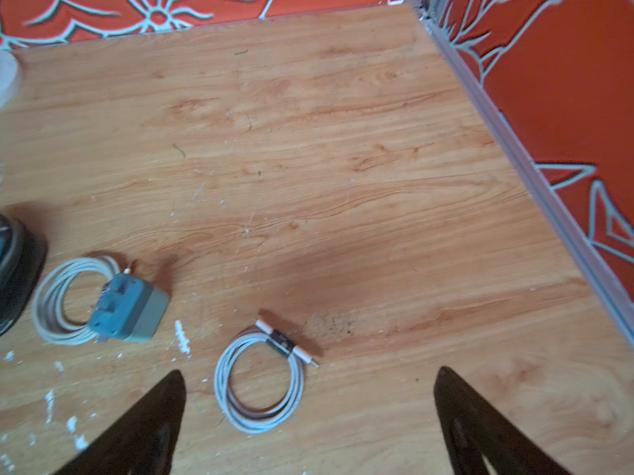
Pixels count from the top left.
What is the depth value of point column 49, row 134? (Unit: cm)
30.8cm.

So which is further, point column 491, row 451 or point column 414, row 346?
Point column 414, row 346.

Where along the depth axis is point column 427, row 51, counting from the camera? (Unit: cm)
39.1cm.

